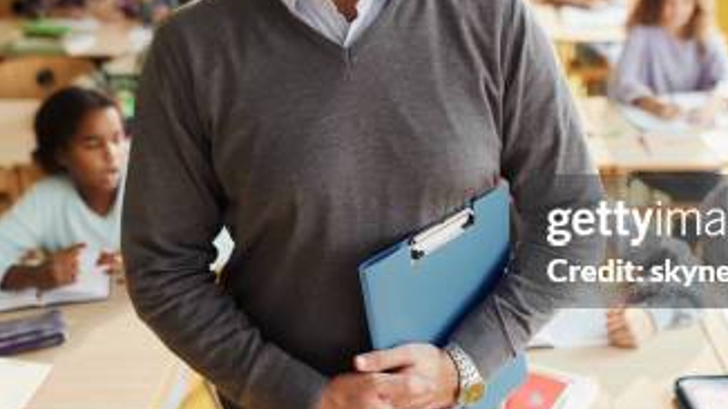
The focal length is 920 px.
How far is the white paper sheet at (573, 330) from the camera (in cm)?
204.3
